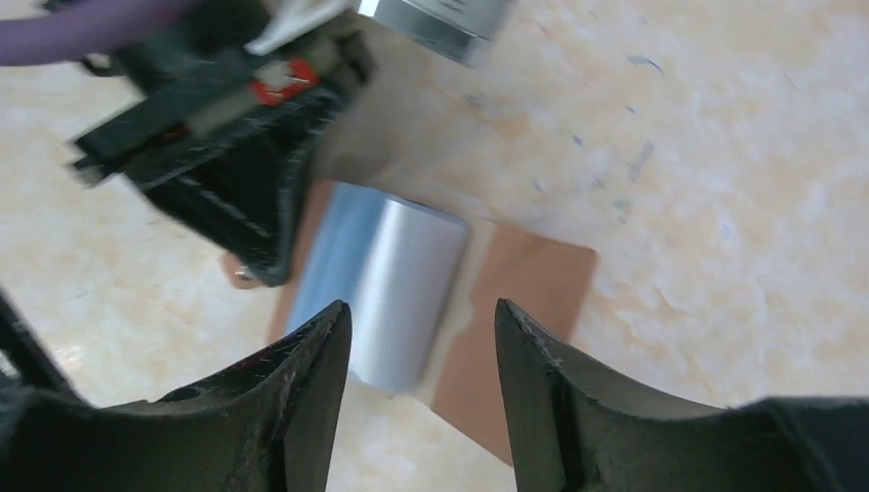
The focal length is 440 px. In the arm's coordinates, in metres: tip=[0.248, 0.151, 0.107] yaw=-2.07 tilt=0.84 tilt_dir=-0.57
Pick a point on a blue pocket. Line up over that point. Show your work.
Blue pocket: pixel (389, 287)
Spot straight below the gripper: (413, 284)
Gap right in the image ≈ -0.012 m
Gap up in the image ≈ -0.002 m
Image right, in the arm's axes = (cos(yaw), sin(yaw)) = (cos(-2.07), sin(-2.07)) = (-0.479, -0.878)
Image up, in the arm's axes = (-sin(yaw), cos(yaw)) = (0.878, -0.479)
Move = gap right × image right + gap up × image up = -0.012 × (-0.479, -0.878) + (-0.002) × (0.878, -0.479) = (0.004, 0.011) m
New position = tip + move = (0.248, 0.151) + (0.004, 0.011) = (0.252, 0.162) m
Distance to move = √(0.004² + 0.011²) = 0.012 m
Already lined up (within 0.02 m)? 0.012 < 0.02, so yes
